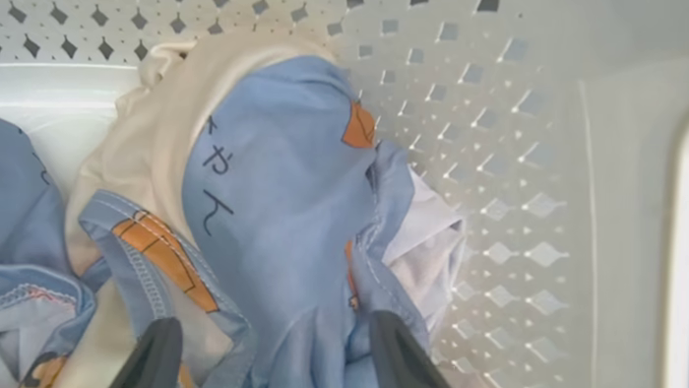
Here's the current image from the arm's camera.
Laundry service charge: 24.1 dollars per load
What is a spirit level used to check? Whether a surface is level
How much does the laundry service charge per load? 24.1 dollars
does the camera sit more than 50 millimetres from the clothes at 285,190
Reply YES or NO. YES
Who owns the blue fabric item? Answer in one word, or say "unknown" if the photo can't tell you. Unknown
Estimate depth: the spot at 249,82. 136 millimetres
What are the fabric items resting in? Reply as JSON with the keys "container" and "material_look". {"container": "basket", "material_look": "plastic"}
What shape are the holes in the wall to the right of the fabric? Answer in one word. Diamond
